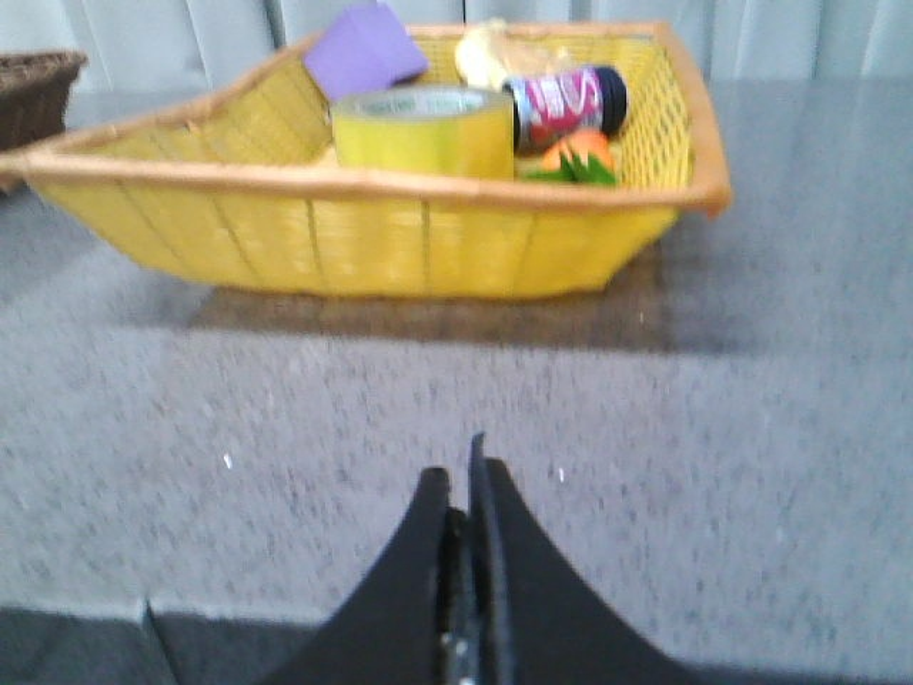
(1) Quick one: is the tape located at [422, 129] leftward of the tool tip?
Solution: Yes
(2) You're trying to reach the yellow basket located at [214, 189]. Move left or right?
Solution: Left
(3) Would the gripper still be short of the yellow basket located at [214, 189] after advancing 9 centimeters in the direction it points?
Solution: Yes
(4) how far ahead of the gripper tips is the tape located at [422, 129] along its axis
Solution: About 301 millimeters
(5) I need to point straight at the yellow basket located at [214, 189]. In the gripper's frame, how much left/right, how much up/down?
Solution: Left: 97 millimeters; up: 24 millimeters
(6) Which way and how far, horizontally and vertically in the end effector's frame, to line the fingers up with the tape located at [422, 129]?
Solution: Left: 21 millimeters; up: 37 millimeters
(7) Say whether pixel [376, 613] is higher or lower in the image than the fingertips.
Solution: Lower
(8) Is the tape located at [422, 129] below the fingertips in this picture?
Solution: No
